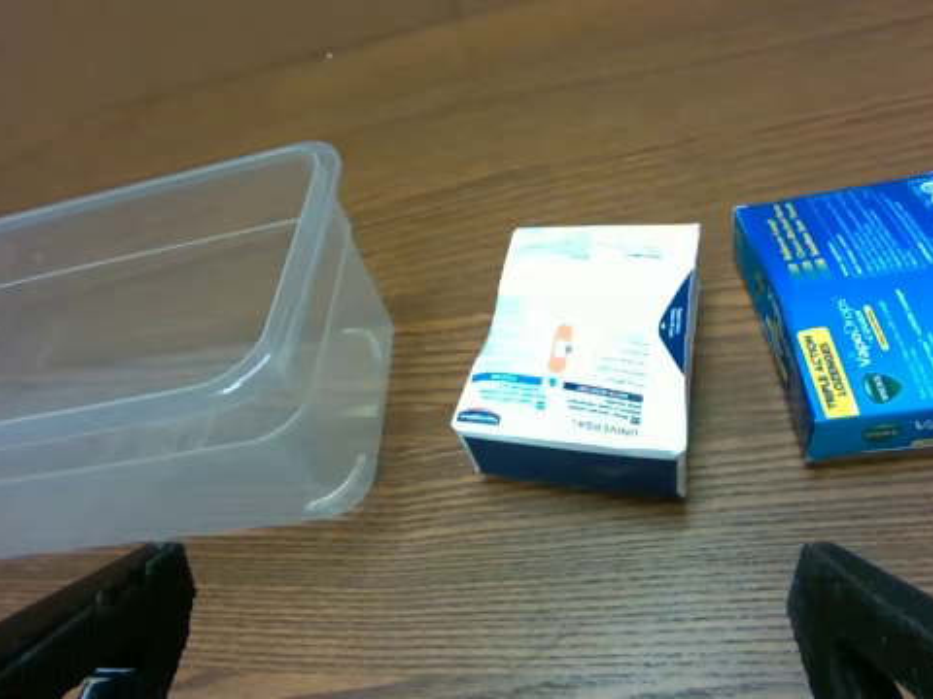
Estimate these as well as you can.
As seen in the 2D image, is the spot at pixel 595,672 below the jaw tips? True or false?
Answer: true
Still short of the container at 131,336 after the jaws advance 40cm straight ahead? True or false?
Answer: false
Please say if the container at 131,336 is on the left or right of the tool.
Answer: left
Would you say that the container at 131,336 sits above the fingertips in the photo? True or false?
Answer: true
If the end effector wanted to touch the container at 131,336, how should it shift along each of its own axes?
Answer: left 19.3cm / down 6.6cm / forward 24.0cm
